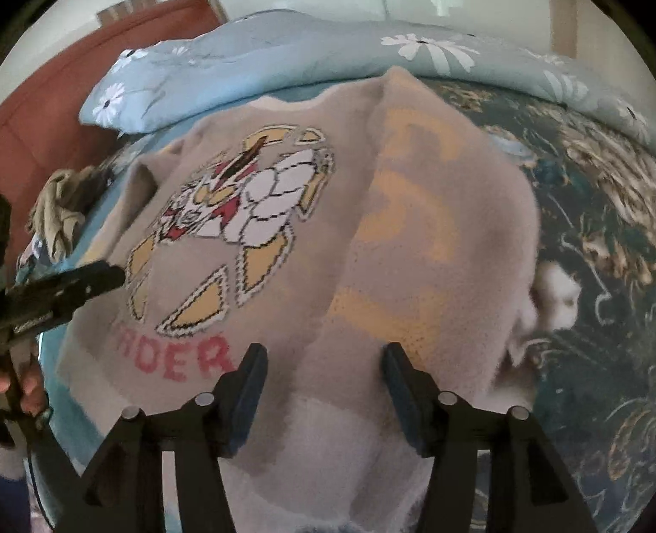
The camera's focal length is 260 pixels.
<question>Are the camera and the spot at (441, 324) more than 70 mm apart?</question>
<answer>Yep.</answer>
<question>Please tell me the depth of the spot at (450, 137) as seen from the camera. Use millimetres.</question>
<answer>Approximately 154 mm.</answer>
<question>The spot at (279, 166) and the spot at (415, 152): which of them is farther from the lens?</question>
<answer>The spot at (279, 166).</answer>
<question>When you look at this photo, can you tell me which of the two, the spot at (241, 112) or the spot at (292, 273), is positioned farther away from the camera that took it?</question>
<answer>The spot at (241, 112).</answer>
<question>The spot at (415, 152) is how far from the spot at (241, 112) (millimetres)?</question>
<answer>Approximately 276 mm.</answer>
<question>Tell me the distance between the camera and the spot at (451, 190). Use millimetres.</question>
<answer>Approximately 140 mm.</answer>
